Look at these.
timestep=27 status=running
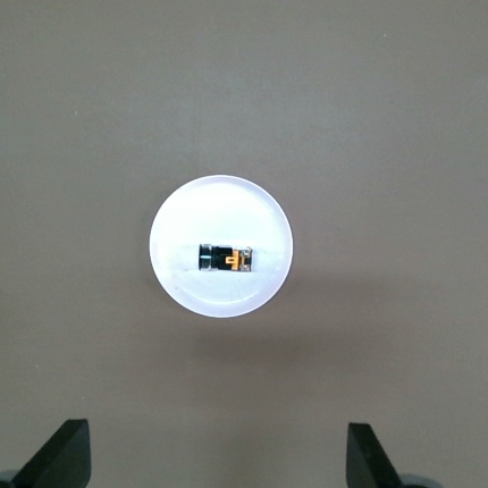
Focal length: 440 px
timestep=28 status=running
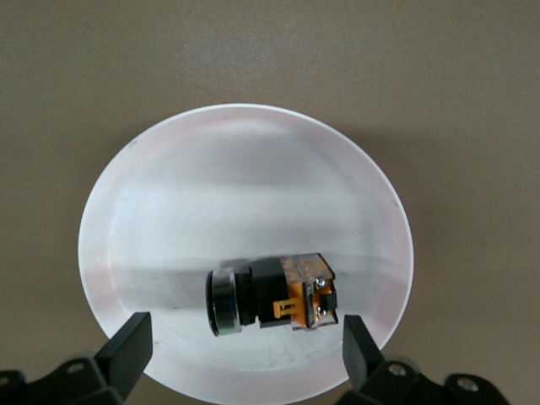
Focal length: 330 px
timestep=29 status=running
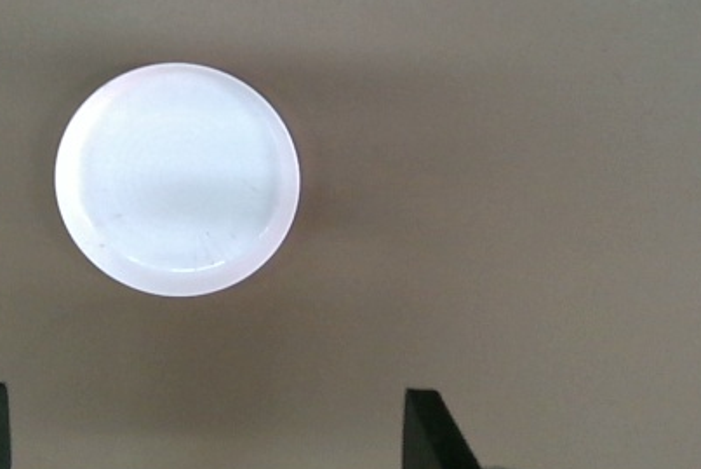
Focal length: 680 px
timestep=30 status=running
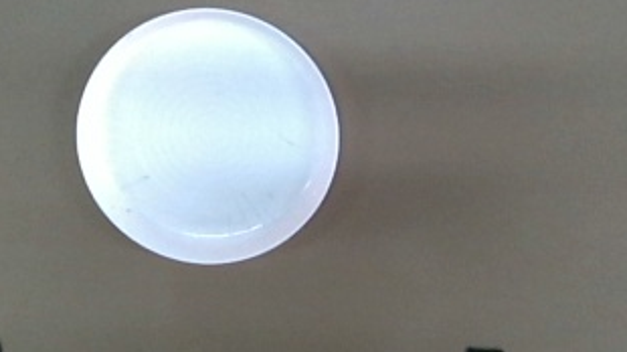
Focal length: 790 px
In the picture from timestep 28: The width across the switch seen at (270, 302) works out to 0.04 m.
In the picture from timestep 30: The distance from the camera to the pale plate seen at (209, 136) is 0.57 m.
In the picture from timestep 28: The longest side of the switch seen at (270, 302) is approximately 0.07 m.
